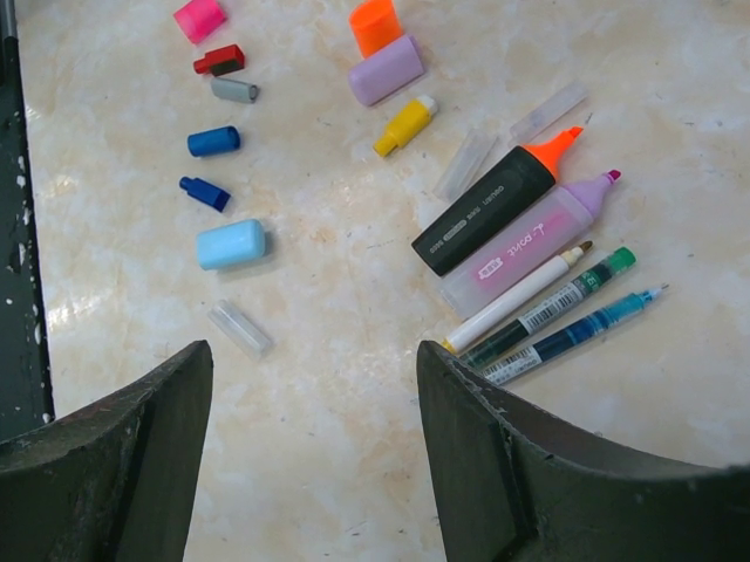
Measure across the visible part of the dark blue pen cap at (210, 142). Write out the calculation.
Real size ~ 3.4 cm
Edges: (188, 147), (239, 136)
Size in pixels = sqrt((239 - 188)**2 + (147 - 136)**2) = 52 px
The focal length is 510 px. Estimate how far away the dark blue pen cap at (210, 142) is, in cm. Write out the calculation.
Depth = focal length * real size / size in pixels = 510 * 3.4 / 52 = 33.3 cm
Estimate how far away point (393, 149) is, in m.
0.286
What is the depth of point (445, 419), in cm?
11.5
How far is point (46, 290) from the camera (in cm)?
35.5
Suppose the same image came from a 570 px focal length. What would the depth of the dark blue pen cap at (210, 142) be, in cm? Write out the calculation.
Depth = focal length * real size / size in pixels = 570 * 3.4 / 52 = 37.3 cm
